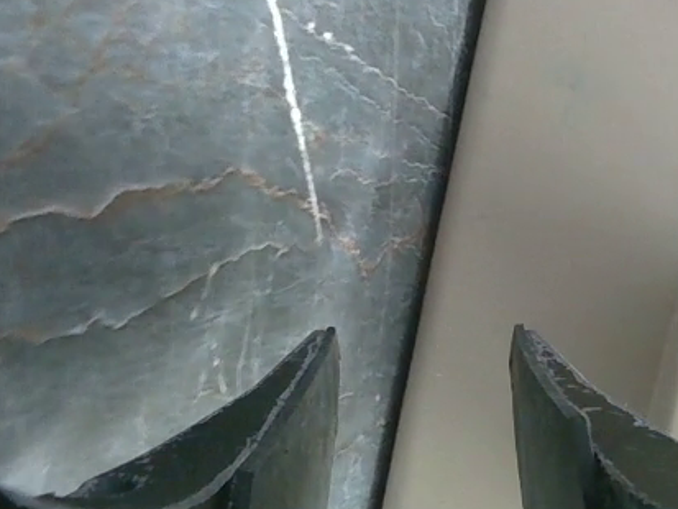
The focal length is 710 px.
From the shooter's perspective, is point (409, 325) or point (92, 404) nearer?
point (92, 404)

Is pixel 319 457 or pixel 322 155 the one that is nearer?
pixel 319 457

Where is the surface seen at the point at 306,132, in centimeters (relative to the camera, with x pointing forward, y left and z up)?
(16.9, 0.7, 2.9)

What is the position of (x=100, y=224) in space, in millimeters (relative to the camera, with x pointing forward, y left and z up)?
(126, 39, 5)

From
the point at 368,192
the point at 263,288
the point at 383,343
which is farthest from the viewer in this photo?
the point at 383,343

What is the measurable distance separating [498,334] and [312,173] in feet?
0.29

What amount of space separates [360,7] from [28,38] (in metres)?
0.09

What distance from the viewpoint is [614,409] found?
0.10m

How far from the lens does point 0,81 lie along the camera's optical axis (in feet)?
0.34

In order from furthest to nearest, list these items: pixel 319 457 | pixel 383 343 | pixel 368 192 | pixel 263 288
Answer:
pixel 383 343, pixel 368 192, pixel 263 288, pixel 319 457

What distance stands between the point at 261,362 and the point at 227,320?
19 mm

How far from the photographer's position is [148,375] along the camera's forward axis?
5.63 inches

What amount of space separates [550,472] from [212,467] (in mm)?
47

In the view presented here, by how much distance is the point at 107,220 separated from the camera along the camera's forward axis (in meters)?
0.13

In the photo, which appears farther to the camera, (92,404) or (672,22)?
(672,22)

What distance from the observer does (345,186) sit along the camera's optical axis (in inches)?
7.43

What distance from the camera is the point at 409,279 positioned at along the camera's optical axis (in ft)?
0.78

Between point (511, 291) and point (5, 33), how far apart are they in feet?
0.53

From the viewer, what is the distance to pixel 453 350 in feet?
0.77

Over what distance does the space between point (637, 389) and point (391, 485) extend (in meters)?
0.09

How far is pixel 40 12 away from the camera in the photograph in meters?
0.11

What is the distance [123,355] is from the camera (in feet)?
0.45

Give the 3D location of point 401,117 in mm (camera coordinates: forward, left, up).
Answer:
(206, -19, 40)
